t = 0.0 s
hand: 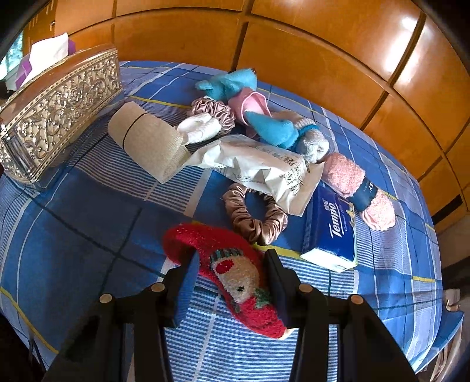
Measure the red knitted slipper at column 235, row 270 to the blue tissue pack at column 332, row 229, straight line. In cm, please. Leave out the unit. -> 9.5
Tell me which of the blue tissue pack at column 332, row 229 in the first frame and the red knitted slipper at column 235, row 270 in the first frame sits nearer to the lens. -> red knitted slipper
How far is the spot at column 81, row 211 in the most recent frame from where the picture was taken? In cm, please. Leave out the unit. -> 11.4
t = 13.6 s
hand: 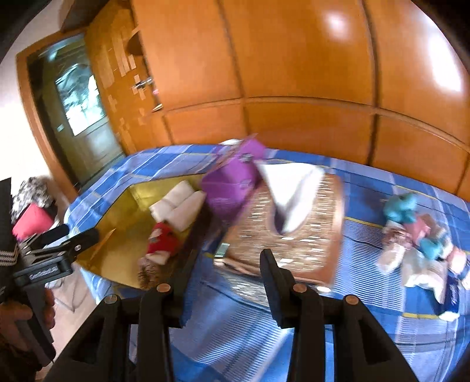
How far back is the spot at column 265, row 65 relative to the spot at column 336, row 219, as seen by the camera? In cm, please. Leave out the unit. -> 20.8
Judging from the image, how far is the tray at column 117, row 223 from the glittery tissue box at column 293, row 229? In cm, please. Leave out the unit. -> 43.9
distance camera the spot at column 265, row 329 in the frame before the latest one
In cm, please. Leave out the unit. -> 8.3
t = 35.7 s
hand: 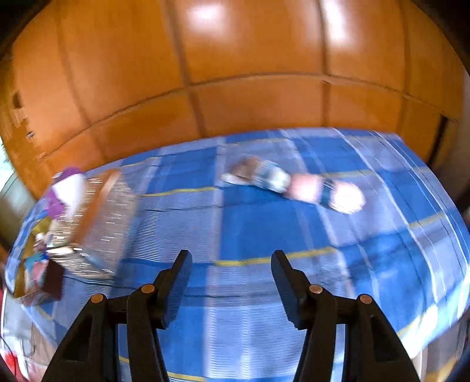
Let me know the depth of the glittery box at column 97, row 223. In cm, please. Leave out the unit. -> 19.8
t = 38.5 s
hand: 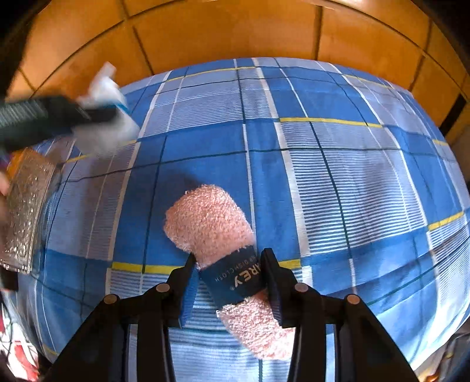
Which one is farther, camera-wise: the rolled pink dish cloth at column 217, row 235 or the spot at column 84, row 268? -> spot at column 84, row 268
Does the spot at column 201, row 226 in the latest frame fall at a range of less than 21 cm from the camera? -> yes
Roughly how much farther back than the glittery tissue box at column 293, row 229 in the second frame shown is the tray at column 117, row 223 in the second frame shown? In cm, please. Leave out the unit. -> 24.7
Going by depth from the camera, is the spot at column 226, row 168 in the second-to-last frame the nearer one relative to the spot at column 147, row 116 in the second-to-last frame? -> yes
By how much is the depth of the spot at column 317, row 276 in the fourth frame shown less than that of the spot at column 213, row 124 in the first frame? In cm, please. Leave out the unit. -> 4.2
